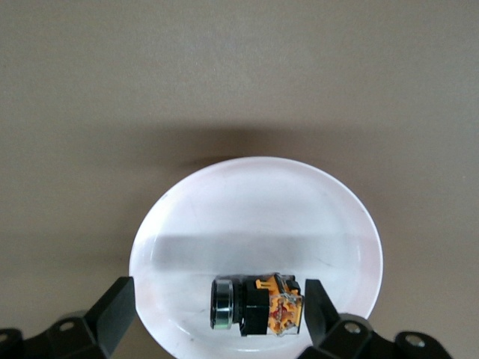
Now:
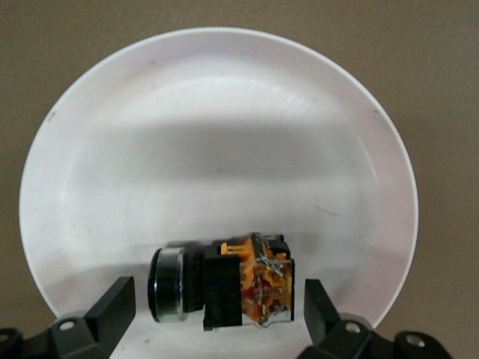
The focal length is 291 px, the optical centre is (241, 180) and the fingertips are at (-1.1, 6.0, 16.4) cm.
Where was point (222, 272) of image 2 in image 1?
[258, 301]
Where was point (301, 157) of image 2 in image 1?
[311, 227]
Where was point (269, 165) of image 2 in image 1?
[290, 230]
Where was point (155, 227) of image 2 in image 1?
[210, 263]
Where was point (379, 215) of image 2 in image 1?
[358, 268]
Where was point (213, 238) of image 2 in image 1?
[248, 274]
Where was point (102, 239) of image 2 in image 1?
[173, 269]
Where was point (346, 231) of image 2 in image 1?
[335, 276]
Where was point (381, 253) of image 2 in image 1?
[357, 293]
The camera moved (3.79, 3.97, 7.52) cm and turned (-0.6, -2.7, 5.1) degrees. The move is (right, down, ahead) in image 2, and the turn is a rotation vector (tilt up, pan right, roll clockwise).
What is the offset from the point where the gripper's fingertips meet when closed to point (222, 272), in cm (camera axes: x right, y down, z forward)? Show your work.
Same point in image 1: (258, 301)
Lens distortion: small
With the camera's turn undone = (258, 301) rotated by (0.6, 2.7, -5.1) degrees = (282, 295)
Parallax in x = 282 − 222 = 60 px
Pixels from centre = 282 − 241 = 41 px
Depth = (focal length × move right − pixels from centre × move ahead) ÷ parallax = (291 × 3.79 − 41 × 7.52) ÷ 60 = (1102.89 − 308.32) ÷ 60 = 794.57 ÷ 60 = 13.2 cm
Right of the camera = (x − centre x) × depth ÷ focal length = (222 − 241) × 13.2 ÷ 291 = -0.9 cm
Down from the camera = (y − centre y) × depth ÷ focal length = (272 − 180) × 13.2 ÷ 291 = 4.2 cm
Offset = (right, down, depth) − fingertips = (-0.9, 4.2, 13.2) − (-1.1, 6.0, 16.4) = (0.2, -1.8, -3.2) cm
Between the fingers? no
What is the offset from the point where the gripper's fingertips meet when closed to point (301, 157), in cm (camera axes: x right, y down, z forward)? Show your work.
Same point in image 1: (311, 227)
Lens distortion: small
With the camera's turn undone = (311, 227) rotated by (0.6, 2.7, -5.1) degrees = (329, 217)
Parallax in y = 217 − 157 = 60 px
Pixels from centre = 217 − 180 = 37 px
Depth = (focal length × move down − pixels from centre × move ahead) ÷ parallax = (291 × 3.97 − 37 × 7.52) ÷ 60 = (1155.27 − 278.24) ÷ 60 = 877.03 ÷ 60 = 14.6 cm
Right of the camera = (x − centre x) × depth ÷ focal length = (301 − 241) × 14.6 ÷ 291 = 3.0 cm
Down from the camera = (y − centre y) × depth ÷ focal length = (157 − 180) × 14.6 ÷ 291 = -1.2 cm
Offset = (right, down, depth) − fingertips = (3.0, -1.2, 14.6) − (-1.1, 6.0, 16.4) = (4.1, -7.2, -1.8) cm
Between the fingers? no
